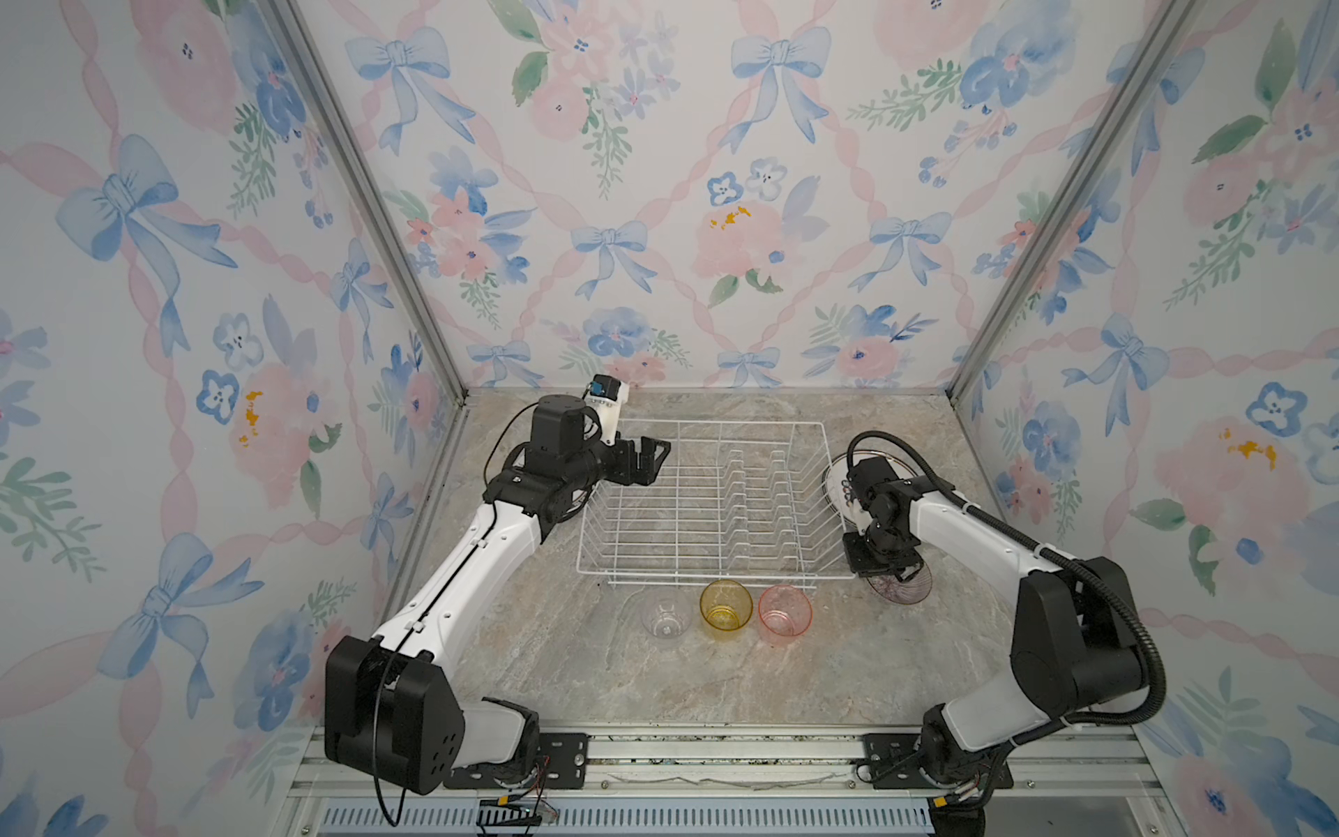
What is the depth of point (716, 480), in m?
1.054
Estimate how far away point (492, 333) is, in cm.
113.8
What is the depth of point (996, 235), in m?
0.971
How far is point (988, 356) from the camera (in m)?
1.137
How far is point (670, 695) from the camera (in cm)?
81.7
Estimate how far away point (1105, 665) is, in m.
0.459
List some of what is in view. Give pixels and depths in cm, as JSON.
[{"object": "clear glass cup", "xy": [623, 543], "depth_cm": 97.1}]
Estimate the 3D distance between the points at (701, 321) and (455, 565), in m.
0.784
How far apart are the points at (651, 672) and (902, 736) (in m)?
0.387
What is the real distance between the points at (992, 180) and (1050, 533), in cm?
63.0
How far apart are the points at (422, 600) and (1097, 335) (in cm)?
104.2
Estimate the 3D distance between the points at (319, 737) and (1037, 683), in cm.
94.9
